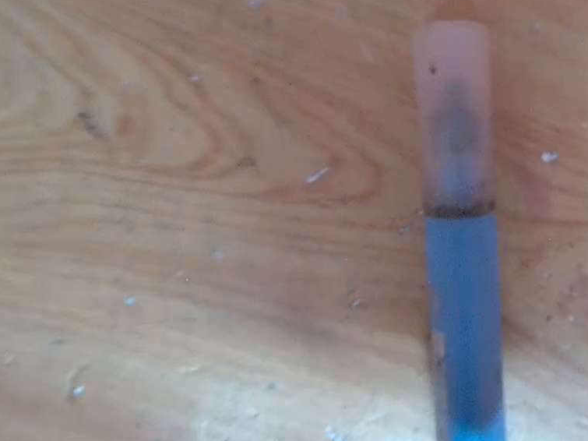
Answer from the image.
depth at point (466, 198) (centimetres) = 10.1
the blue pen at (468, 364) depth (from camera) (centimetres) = 10.3
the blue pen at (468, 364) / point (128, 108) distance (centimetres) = 9.0
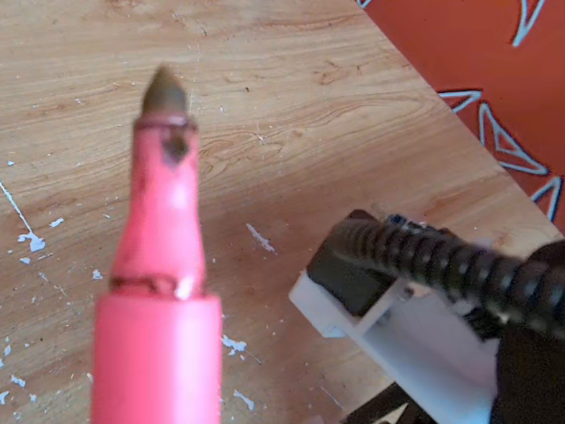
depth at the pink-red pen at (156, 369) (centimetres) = 5.1
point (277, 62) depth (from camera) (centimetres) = 53.5
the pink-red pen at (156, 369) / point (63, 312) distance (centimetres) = 24.8
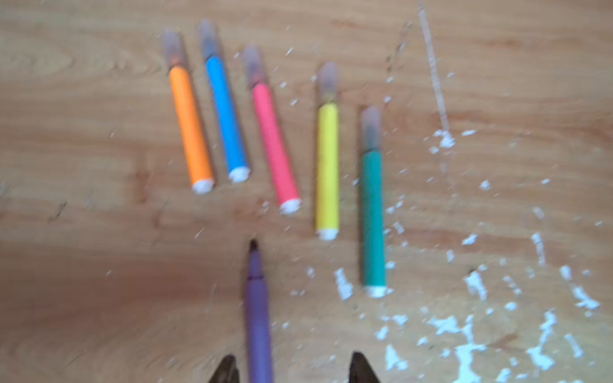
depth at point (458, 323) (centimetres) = 21.8
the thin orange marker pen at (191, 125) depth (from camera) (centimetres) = 22.5
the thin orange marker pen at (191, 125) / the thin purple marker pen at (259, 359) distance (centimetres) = 16.2
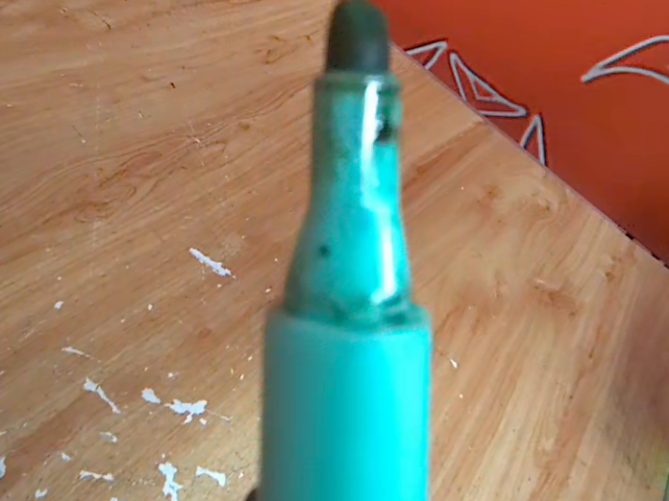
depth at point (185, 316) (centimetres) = 37.0
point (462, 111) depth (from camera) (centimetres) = 65.4
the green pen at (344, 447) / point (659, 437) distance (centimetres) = 48.8
